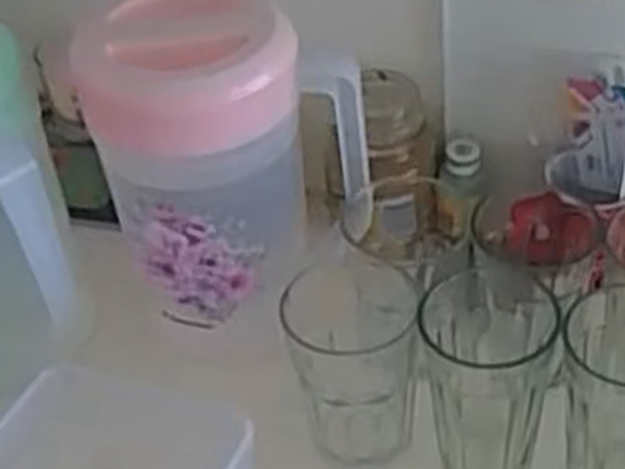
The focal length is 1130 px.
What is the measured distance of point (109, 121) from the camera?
2.132 ft

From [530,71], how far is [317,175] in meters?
0.20

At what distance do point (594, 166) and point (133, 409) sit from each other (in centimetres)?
34.4

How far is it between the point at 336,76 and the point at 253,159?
0.07m

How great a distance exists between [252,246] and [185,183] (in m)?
0.06

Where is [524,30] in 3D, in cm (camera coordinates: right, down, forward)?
(13.8, -13.2, 73.6)

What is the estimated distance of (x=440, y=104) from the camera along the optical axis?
0.78 meters

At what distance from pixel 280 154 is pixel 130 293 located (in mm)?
233

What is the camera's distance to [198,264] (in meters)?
0.70

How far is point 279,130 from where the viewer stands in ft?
2.23

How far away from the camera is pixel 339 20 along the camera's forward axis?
76.1 cm

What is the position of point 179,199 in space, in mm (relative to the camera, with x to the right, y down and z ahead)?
(-75, -19, 664)

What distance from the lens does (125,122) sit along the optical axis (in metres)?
0.64

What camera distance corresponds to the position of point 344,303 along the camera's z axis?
70.5cm

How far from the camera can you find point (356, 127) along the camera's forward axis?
69.6cm

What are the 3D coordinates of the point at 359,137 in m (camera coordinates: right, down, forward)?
(0.029, -0.059, 0.703)

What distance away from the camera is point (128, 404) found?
0.64 meters
